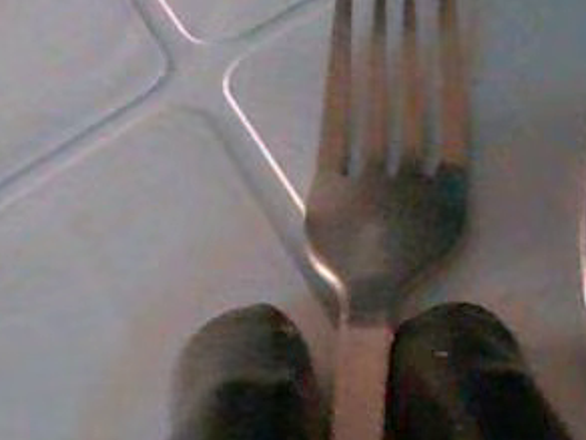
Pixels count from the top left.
What is the distance between the spot at pixel (263, 414) and the metal fork at (386, 159), measured point to point in centimetres? Format: JSON
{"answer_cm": 6.0}
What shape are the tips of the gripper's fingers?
The tips of the fingers are rounded.
Please tell me the depth of the spot at pixel (25, 412) as seen from the camera. I need it in centimetres. Format: JSON
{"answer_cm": 10.6}
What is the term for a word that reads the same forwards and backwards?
Such a word is called a palindrome.
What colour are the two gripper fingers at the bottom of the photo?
Black or very dark grey.
what is distance of the metal fork at (386, 159) to the camera
I need it in centimetres. Format: JSON
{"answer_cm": 12.4}
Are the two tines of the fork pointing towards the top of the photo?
The tines do point towards the top of the photo, but the fork has four of them rather than two.
